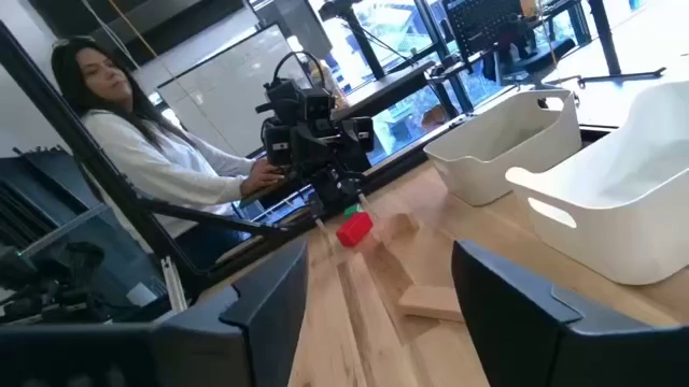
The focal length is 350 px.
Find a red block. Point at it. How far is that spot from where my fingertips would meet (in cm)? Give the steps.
Where the fingertips would meet: at (385, 254), depth: about 10.9 cm
Red block: at (357, 226), depth: about 59.5 cm
Forward = object depth - fingertip depth = 59.5 - 10.9 = 48.6 cm
Right of the fingertips: about 0.1 cm
Down from the fingertips: about 3.5 cm
Total distance = sqrt(forward^2 + right^2 + down^2) = sqrt(48.6^2 + 0.1^2 + 3.5^2) = 48.7 cm
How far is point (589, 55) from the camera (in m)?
3.276
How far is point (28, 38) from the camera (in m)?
2.797
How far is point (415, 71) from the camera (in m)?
1.193
